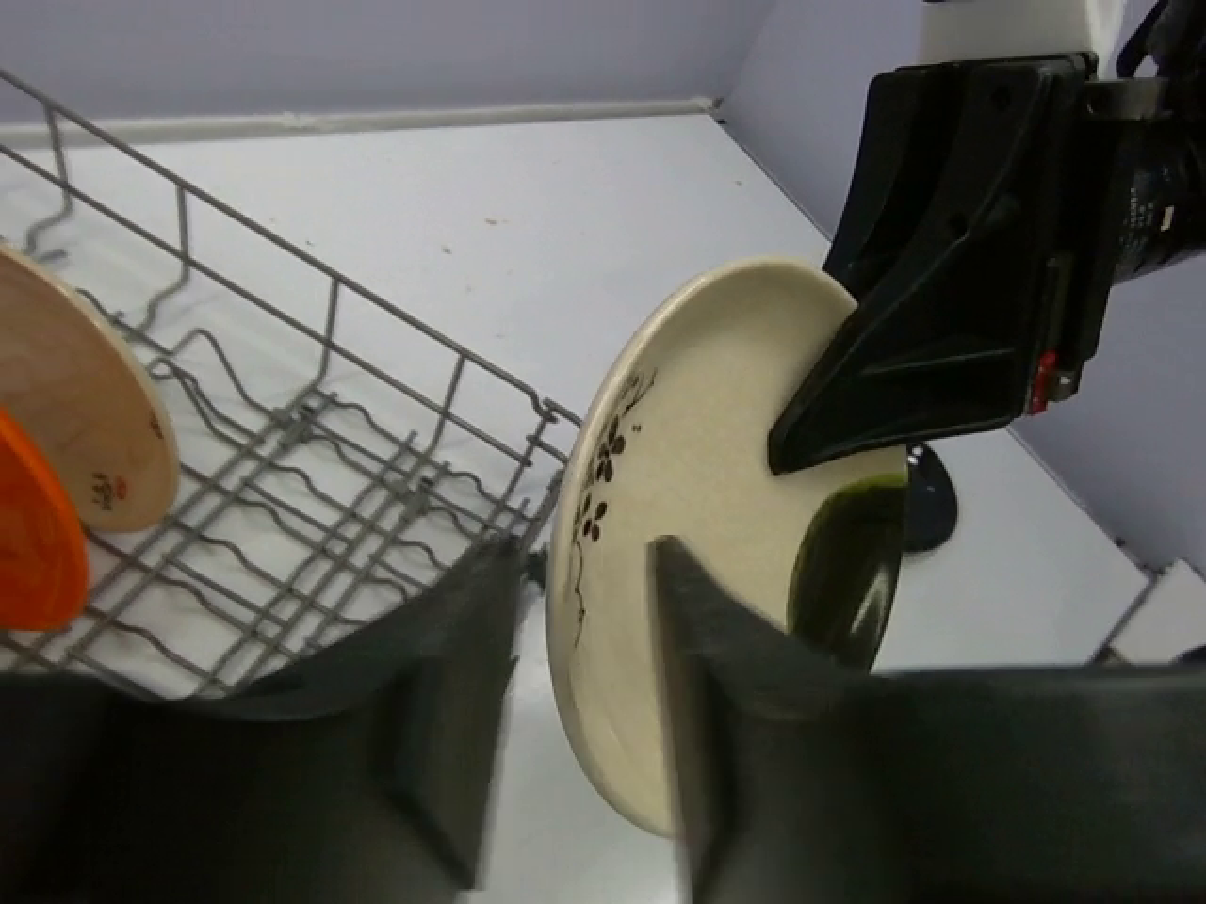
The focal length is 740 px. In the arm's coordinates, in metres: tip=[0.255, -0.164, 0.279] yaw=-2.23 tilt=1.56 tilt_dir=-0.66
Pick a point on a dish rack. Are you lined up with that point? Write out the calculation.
Dish rack: at (342, 475)
Spot straight below the gripper: (579, 542)
Error right in the image ≈ -0.066 m
Error up in the image ≈ 0.188 m
Image right, in the arm's axes = (cos(yaw), sin(yaw)) = (cos(-2.23), sin(-2.23)) = (-0.612, -0.790)
Image up, in the arm's axes = (-sin(yaw), cos(yaw)) = (0.790, -0.612)
Move = error right · image right + error up · image up = -0.066 · (-0.612, -0.790) + 0.188 · (0.790, -0.612) = (0.189, -0.063) m
Target = tip + move = (0.255, -0.164) + (0.189, -0.063) = (0.444, -0.227) m
Length of the move = √(0.189² + (-0.063)²) = 0.199 m
Lined up (within 0.02 m)? 0.199 ≥ 0.02, so no
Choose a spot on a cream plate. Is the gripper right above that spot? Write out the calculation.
Cream plate: at (668, 460)
Spot straight below the gripper: (579, 542)
Error right in the image ≈ 0.029 m
Error up in the image ≈ 0.040 m
Image right, in the arm's axes = (cos(yaw), sin(yaw)) = (cos(-2.23), sin(-2.23)) = (-0.612, -0.790)
Image up, in the arm's axes = (-sin(yaw), cos(yaw)) = (0.790, -0.612)
Move = error right · image right + error up · image up = 0.029 · (-0.612, -0.790) + 0.040 · (0.790, -0.612) = (0.014, -0.047) m
Target = tip + move = (0.255, -0.164) + (0.014, -0.047) = (0.269, -0.211) m
Length of the move = √(0.014² + (-0.047)²) = 0.049 m
Lined up (within 0.02 m)? 0.049 ≥ 0.02, so no
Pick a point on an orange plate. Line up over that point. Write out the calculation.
Orange plate: at (44, 556)
Spot straight below the gripper: (579, 542)
Error right in the image ≈ -0.160 m
Error up in the image ≈ 0.069 m
Image right, in the arm's axes = (cos(yaw), sin(yaw)) = (cos(-2.23), sin(-2.23)) = (-0.612, -0.790)
Image up, in the arm's axes = (-sin(yaw), cos(yaw)) = (0.790, -0.612)
Move = error right · image right + error up · image up = -0.160 · (-0.612, -0.790) + 0.069 · (0.790, -0.612) = (0.152, 0.084) m
Target = tip + move = (0.255, -0.164) + (0.152, 0.084) = (0.407, -0.080) m
Length of the move = √(0.152² + 0.084²) = 0.174 m
Already lined up (within 0.02 m)? 0.174 ≥ 0.02, so no
